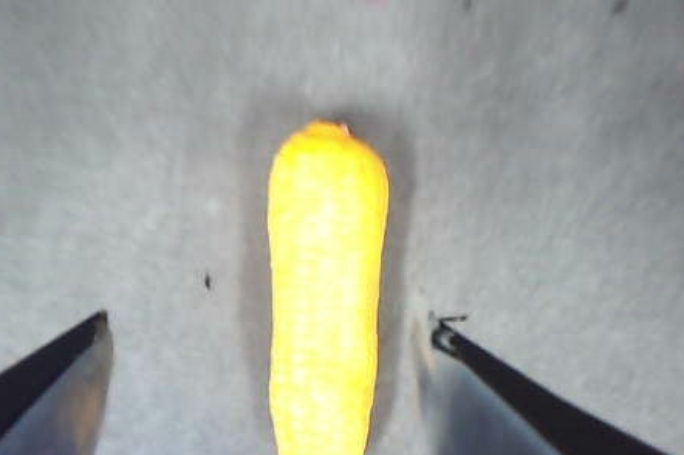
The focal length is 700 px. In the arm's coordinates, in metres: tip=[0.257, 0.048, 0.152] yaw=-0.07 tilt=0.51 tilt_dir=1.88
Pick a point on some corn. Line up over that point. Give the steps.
Corn: pixel (327, 308)
Going straight down, the gripper lands at: (329, 303)
Gap right in the picture ≈ -0.001 m
Gap up in the picture ≈ -0.001 m
Picture right, in the arm's axes = (cos(yaw), sin(yaw)) = (cos(-0.07), sin(-0.07)) = (0.998, -0.070)
Picture up, in the arm's axes = (-sin(yaw), cos(yaw)) = (0.070, 0.998)
Move = gap right · picture right + gap up · picture up = -0.001 · (0.998, -0.070) + (-0.001) · (0.070, 0.998) = (-0.001, -0.001) m
New position = tip + move = (0.257, 0.048) + (-0.001, -0.001) = (0.256, 0.047) m
Distance to move = √((-0.001)² + (-0.001)²) = 0.001 m
Lined up before the move (within 0.02 m)? 0.001 < 0.02, so yes
